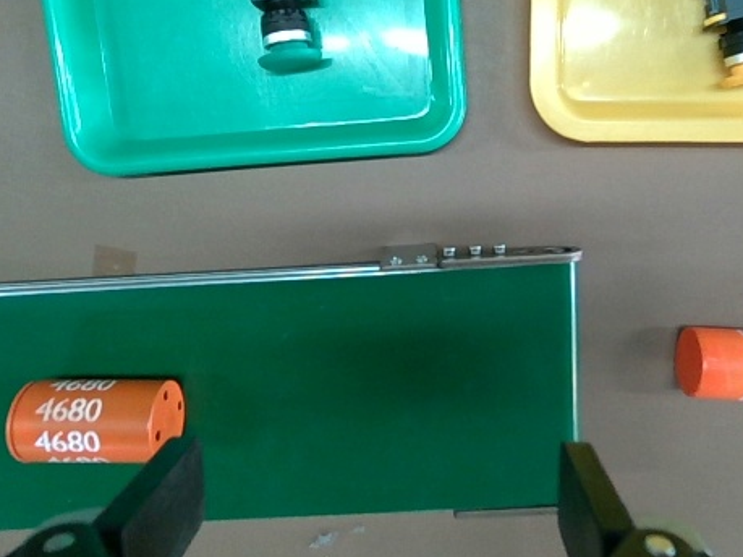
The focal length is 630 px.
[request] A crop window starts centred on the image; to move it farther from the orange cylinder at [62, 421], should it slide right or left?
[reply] right
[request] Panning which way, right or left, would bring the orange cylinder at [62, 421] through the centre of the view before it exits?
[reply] left
